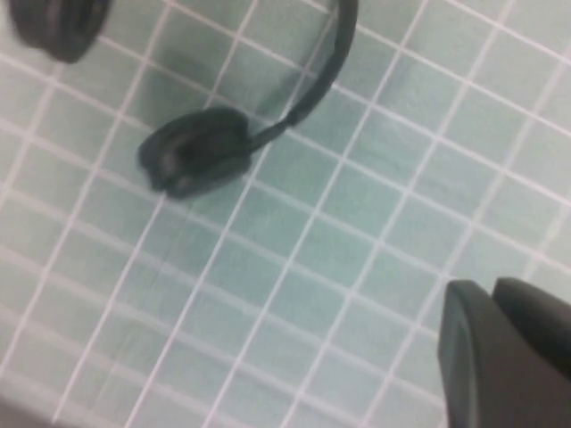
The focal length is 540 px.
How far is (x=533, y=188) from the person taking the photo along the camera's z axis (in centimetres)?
34.3

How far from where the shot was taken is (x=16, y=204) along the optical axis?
0.365 meters

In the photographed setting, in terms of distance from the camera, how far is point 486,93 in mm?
346

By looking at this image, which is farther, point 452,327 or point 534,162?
point 534,162

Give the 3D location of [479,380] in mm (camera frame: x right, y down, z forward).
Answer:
(28, 22, 76)

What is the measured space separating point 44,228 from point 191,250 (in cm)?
10.0

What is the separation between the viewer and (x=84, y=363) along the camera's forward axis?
0.356m

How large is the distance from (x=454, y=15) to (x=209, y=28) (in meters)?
0.160

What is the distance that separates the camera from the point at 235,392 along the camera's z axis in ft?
1.150

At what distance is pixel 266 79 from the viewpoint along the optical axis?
1.185 ft

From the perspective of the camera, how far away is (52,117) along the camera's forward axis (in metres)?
0.366

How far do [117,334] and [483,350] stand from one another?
309 mm

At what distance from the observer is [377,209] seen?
0.353 m

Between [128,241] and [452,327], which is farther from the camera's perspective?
[128,241]

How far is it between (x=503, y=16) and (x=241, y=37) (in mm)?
169

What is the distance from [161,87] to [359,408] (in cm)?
24.8

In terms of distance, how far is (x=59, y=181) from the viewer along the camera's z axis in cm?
36.4

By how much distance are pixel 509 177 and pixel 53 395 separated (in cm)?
32.7

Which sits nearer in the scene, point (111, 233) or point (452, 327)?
point (452, 327)

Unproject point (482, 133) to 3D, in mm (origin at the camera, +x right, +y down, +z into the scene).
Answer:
(130, -55, 346)

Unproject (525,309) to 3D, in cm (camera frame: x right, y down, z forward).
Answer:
(4.7, 1.7, 10.4)
